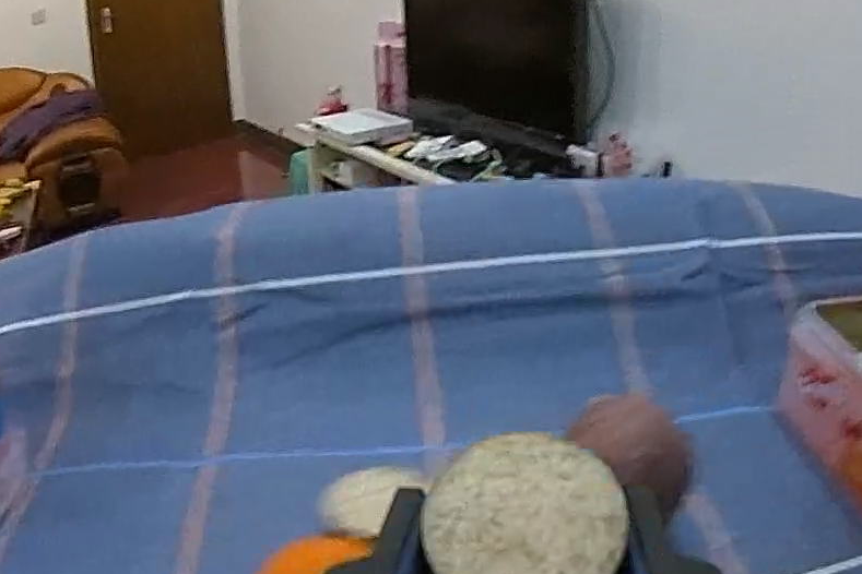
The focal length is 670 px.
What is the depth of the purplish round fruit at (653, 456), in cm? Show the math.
Actual size ≈ 4.1 cm
Endpoints: (591, 401), (690, 489)
Size in the image = √((690 - 591)² + (489 - 401)²) = 132 px
Distance = focal length × actual size / size in the image = 670 × 4.1 / 132 = 20.8 cm
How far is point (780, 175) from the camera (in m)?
1.32
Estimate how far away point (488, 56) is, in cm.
169.8
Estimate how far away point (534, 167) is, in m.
1.58
